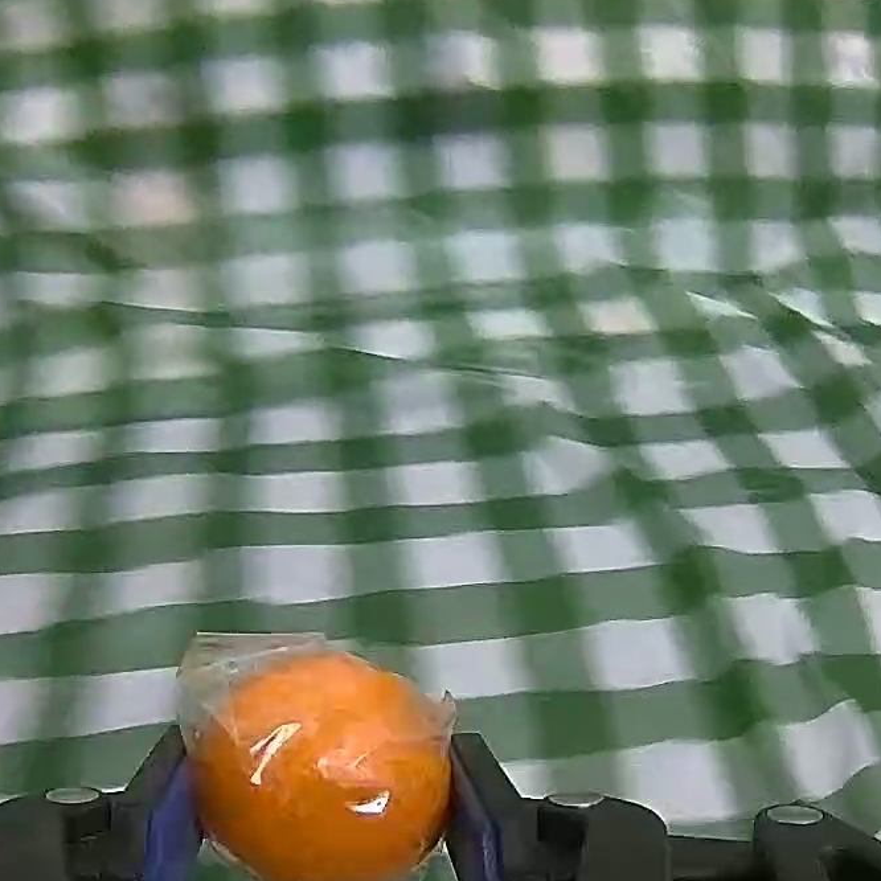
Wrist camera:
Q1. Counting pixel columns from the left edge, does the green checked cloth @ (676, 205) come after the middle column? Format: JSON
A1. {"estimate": "yes"}

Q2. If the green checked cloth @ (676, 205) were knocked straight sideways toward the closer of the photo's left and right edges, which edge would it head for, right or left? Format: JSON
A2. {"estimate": "right"}

